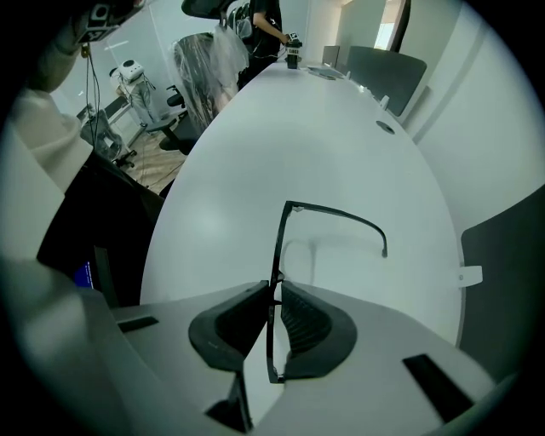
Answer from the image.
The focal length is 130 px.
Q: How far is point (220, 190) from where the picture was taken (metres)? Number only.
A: 0.175
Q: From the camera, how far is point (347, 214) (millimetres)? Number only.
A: 161
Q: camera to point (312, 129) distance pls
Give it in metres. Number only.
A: 0.237
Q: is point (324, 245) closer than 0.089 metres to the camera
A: No.
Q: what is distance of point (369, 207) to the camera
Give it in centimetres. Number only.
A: 16.4
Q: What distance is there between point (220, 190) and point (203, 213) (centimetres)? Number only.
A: 4.1
